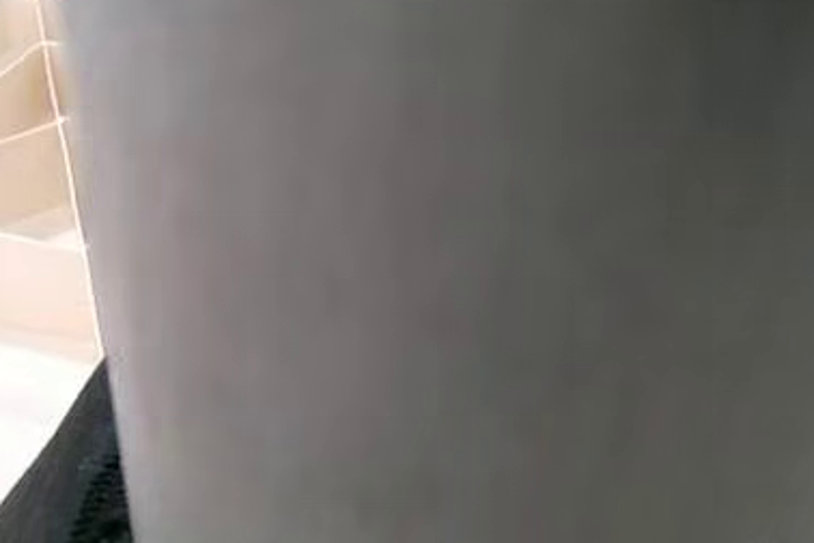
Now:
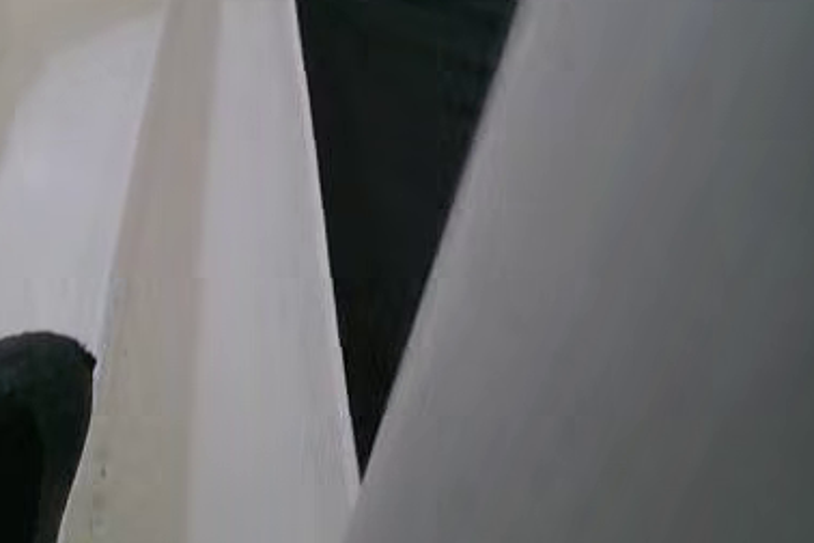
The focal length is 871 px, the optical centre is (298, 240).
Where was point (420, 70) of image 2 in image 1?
hidden
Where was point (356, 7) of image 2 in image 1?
hidden
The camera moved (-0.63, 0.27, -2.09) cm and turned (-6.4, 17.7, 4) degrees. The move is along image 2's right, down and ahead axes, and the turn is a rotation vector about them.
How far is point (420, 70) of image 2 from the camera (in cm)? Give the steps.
In image 1: hidden, so can't triangulate
Estimated depth ≈ 39.1 cm
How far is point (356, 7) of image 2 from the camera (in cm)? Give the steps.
In image 1: hidden, so can't triangulate
Estimated depth ≈ 43.9 cm
